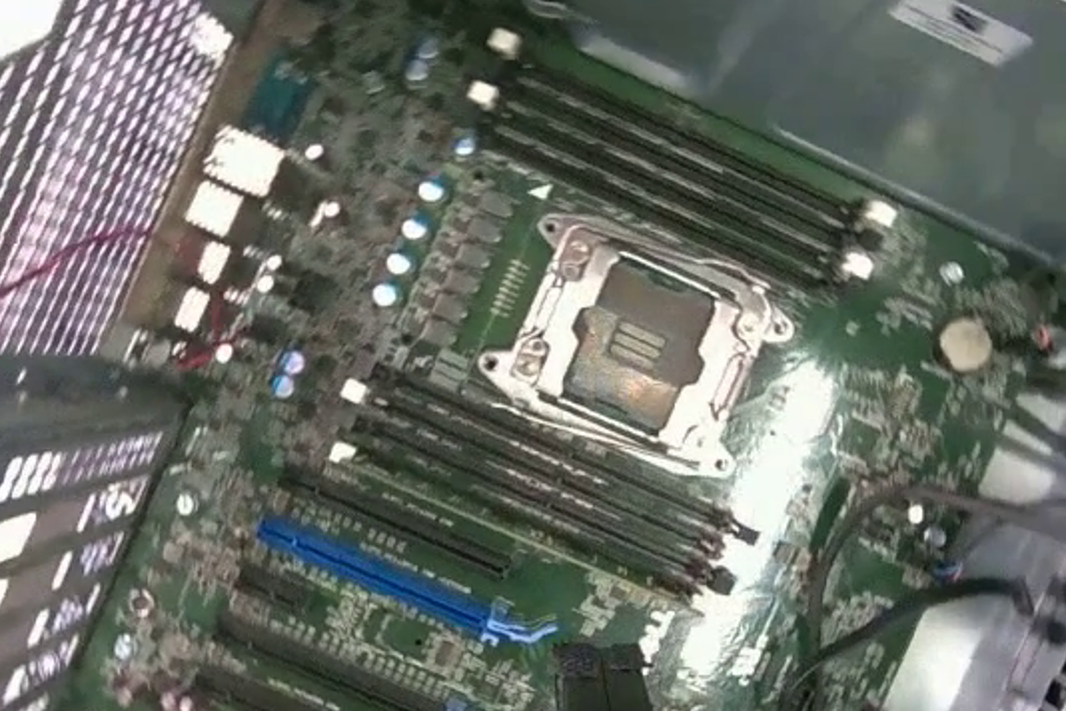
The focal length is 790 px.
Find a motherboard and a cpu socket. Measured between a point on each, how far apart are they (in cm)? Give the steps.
Motherboard: at (559, 352), depth: about 29.4 cm
Cpu socket: at (645, 332), depth: about 30.0 cm
Offset in the image plane: about 3.4 cm
Depth offset = 30.0 - 29.4 = 0.6 cm
Total distance = sqrt(offset in the image plane^2 + depth offset^2) = sqrt(3.4^2 + 0.6^2) = 3.5 cm
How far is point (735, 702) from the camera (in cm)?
30.4
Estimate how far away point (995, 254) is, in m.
0.307
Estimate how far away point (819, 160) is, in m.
0.300
